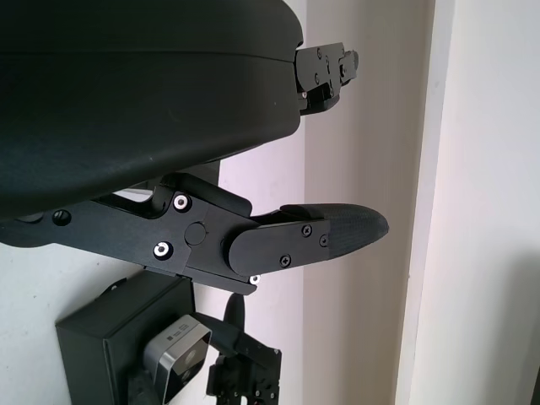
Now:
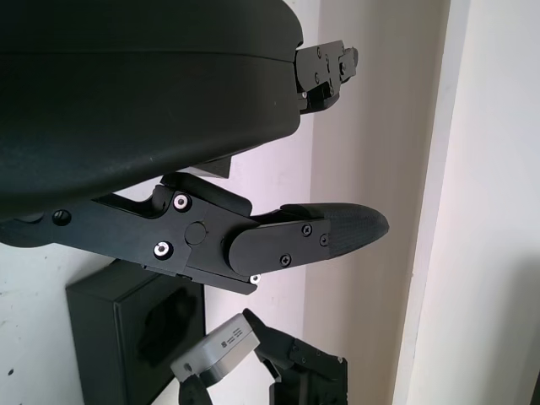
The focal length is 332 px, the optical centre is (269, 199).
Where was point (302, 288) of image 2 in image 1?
[300, 295]
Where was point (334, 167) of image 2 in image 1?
[327, 171]
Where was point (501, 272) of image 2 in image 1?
[497, 269]
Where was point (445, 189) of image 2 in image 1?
[439, 189]
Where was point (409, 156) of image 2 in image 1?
[402, 158]
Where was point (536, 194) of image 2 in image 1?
[528, 191]
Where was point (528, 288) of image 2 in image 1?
[524, 285]
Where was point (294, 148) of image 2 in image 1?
[286, 156]
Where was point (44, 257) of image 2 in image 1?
[32, 297]
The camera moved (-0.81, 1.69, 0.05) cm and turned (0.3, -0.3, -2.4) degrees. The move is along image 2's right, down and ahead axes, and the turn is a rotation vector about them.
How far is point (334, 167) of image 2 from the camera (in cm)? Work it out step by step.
Same point in image 1: (327, 171)
Lens distortion: small
Corrected for the turn = (327, 171) rotated by (-0.3, 0.3, 2.4) degrees = (330, 175)
Parallax in y = 175 - 167 = 8 px, too small to triangulate
Depth ≈ 67.6 cm
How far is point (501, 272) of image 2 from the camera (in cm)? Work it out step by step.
Same point in image 1: (497, 269)
Lens distortion: small
Corrected for the turn = (497, 269) rotated by (-0.3, 0.3, 2.4) degrees = (497, 281)
Parallax in y = 281 - 272 = 9 px, too small to triangulate
Depth ≈ 59.2 cm
